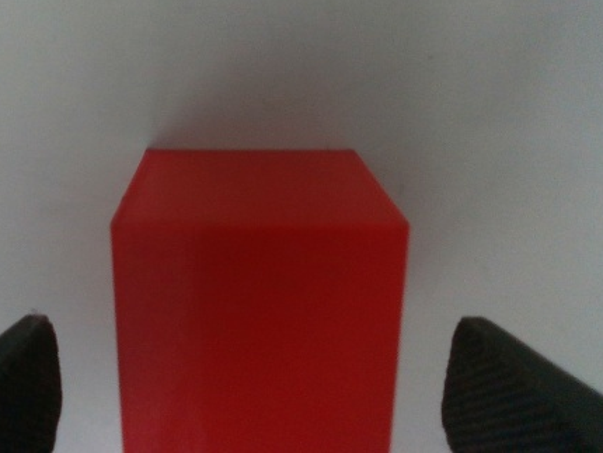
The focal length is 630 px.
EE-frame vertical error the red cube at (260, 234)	up 3 centimeters
